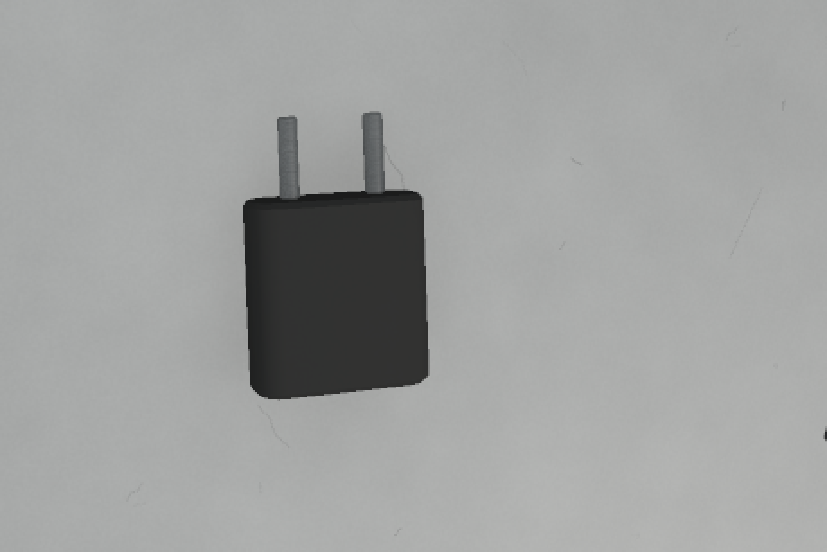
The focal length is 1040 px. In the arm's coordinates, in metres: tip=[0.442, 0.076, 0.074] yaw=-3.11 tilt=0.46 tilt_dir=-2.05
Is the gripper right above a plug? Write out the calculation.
Plug: at (335, 281)
Going straight down, the gripper lands at: (252, 255)
Offset right in the image ≈ 0.016 m
Offset up in the image ≈ -0.006 m
Image right, in the arm's axes = (cos(yaw), sin(yaw)) = (cos(-3.11), sin(-3.11)) = (-1.000, -0.032)
Image up, in the arm's axes = (-sin(yaw), cos(yaw)) = (0.032, -1.000)
Move = offset right × image right + offset up × image up = 0.016 × (-1.000, -0.032) + (-0.006) × (0.032, -1.000) = (-0.016, 0.005) m
Target = tip + move = (0.442, 0.076) + (-0.016, 0.005) = (0.426, 0.081) m
Length of the move = √((-0.016)² + 0.005²) = 0.017 m
Lined up (within 0.02 m)? 0.017 < 0.02, so yes
